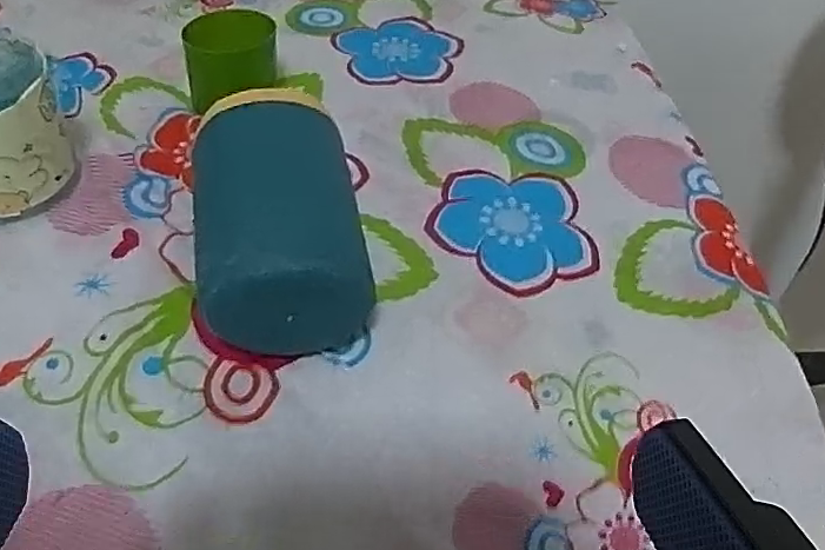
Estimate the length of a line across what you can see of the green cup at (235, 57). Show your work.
True size ≈ 4.8 cm
Edge pixels: (186, 66), (275, 51)
Size in pixels = sqrt((275 - 186)^2 + (66 - 51)^2) = 90 px
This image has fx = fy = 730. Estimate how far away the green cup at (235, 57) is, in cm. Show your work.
Depth = focal length * true size / size in pixels = 730 * 4.8 / 90 = 38.9 cm
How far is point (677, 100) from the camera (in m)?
0.723
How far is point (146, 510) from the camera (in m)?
0.222
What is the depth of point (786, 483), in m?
0.221
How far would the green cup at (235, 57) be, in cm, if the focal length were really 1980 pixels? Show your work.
Depth = focal length * true size / size in pixels = 1980 * 4.8 / 90 = 105.6 cm
